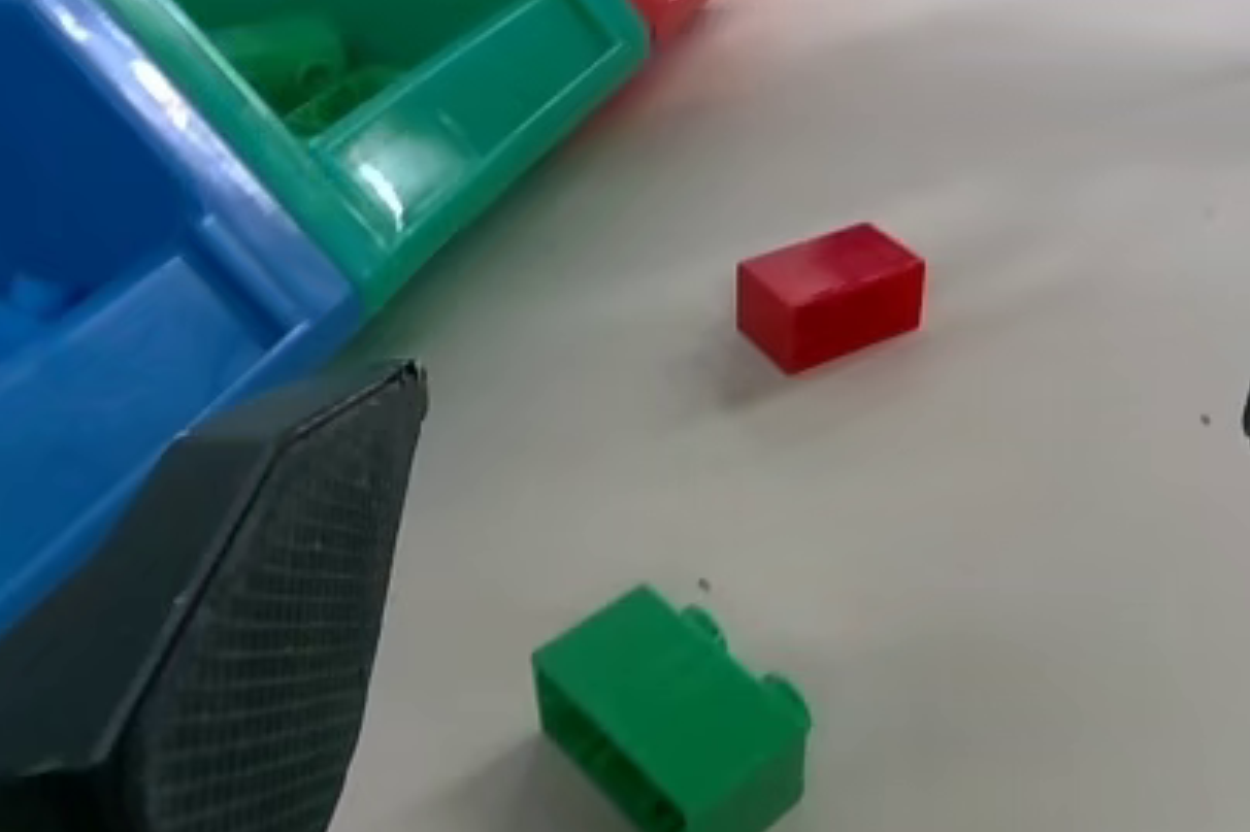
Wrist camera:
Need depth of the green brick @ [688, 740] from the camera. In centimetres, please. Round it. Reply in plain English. About 14 centimetres.
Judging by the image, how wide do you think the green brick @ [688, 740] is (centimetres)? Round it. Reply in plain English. It's about 2 centimetres across.
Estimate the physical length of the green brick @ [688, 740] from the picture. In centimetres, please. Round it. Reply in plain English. It's about 3 centimetres long.
